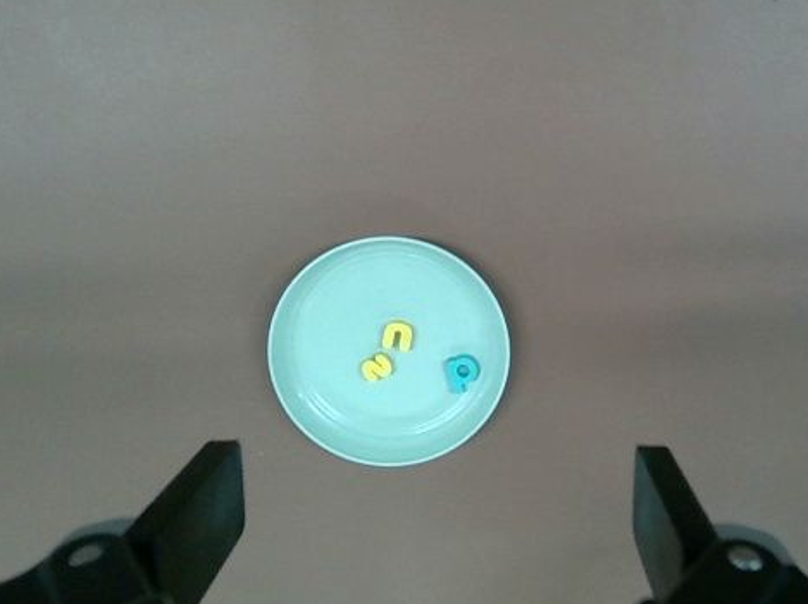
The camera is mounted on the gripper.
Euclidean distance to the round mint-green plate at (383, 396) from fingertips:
42.6 centimeters
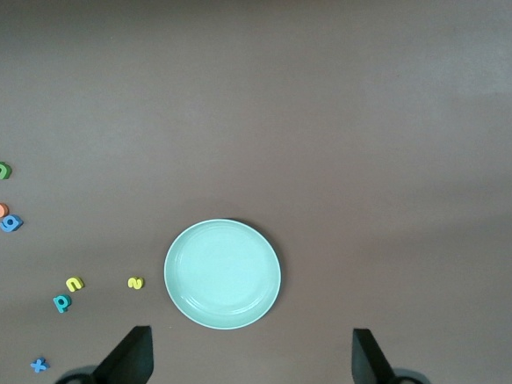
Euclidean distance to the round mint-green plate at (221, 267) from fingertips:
43.8 centimeters
